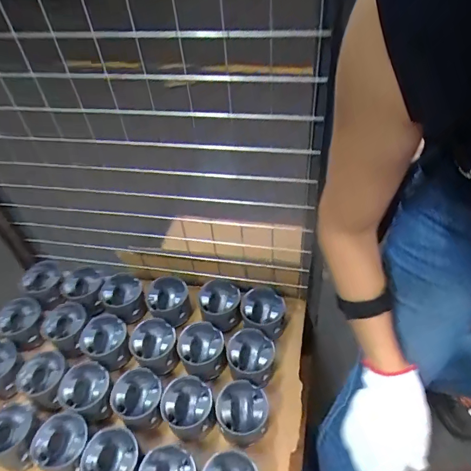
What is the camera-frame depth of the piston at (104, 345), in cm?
81.1
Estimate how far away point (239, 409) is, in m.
0.668
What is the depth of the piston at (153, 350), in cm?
79.6
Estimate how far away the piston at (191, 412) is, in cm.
71.5
